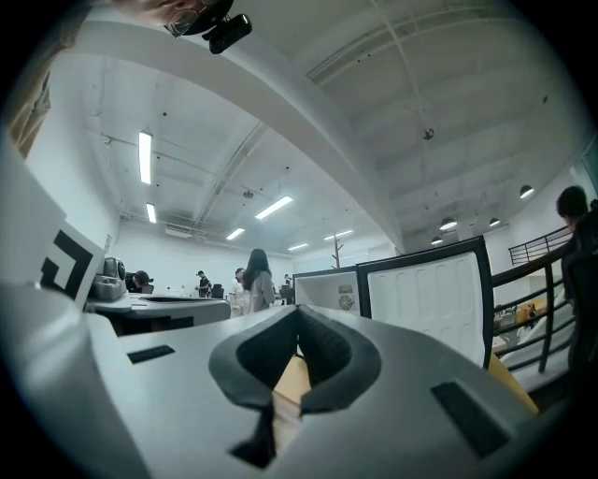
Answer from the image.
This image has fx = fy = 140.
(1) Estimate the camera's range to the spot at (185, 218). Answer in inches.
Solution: 163.0 in.
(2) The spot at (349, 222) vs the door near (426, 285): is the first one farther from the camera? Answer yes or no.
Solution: Yes.
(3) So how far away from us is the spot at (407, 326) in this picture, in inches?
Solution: 12.1 in.
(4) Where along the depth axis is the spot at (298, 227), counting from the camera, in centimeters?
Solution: 598.9 cm.
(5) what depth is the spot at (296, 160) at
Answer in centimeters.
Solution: 281.4 cm.
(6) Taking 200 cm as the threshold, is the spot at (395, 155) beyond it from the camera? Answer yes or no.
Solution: Yes.
